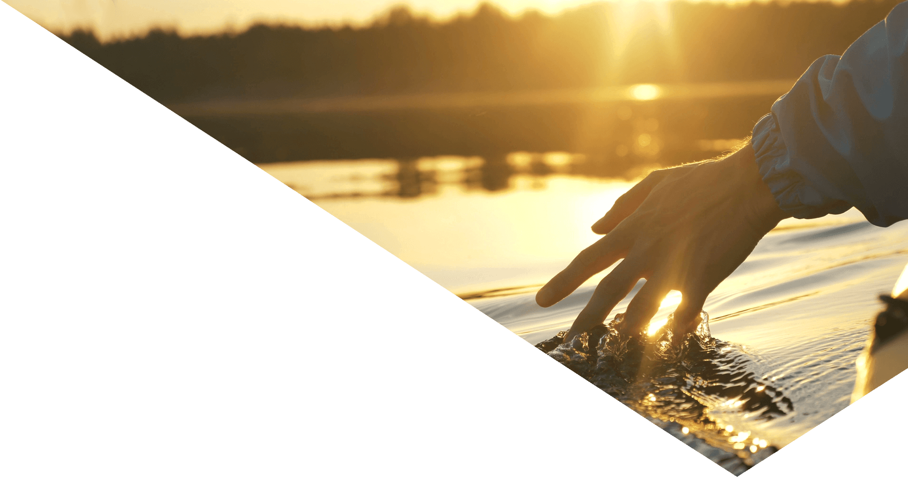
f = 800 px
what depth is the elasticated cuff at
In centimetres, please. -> 56.3 centimetres
